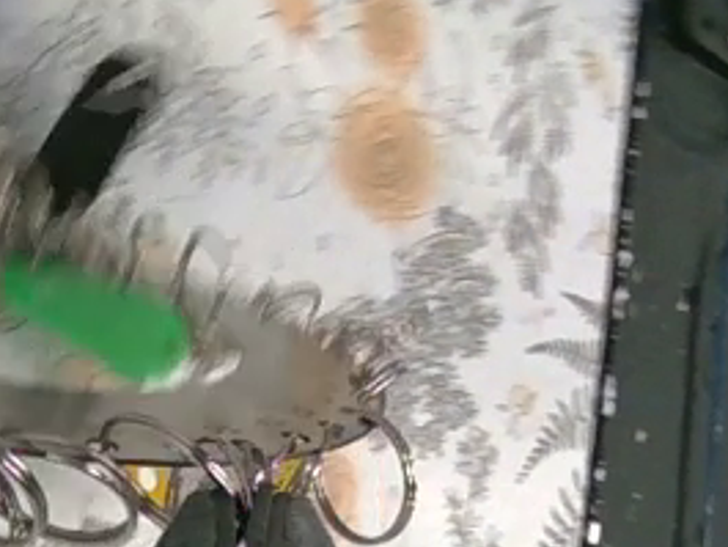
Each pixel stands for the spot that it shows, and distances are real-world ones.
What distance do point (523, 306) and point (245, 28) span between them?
13.3 centimetres

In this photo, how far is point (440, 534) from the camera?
1.192ft

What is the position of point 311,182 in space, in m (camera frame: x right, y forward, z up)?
(-0.016, 0.349, 0.026)

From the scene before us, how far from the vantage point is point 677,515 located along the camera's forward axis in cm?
44.0

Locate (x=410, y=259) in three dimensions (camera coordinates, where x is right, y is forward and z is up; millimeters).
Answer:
(14, 371, 4)

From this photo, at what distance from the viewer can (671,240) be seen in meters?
0.460

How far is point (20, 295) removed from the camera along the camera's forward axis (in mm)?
268

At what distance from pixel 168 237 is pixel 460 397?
0.114m

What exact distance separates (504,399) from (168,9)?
0.164 metres

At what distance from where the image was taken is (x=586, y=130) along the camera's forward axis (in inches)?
17.14

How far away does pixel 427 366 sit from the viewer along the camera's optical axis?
14.52 inches

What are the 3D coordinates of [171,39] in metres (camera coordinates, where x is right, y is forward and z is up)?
(-0.053, 0.324, 0.063)

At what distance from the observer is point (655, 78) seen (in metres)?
0.465

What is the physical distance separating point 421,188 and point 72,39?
0.403ft

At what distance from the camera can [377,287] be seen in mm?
361

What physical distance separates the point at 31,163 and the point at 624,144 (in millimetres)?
241

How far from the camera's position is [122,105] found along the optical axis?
30.9 centimetres
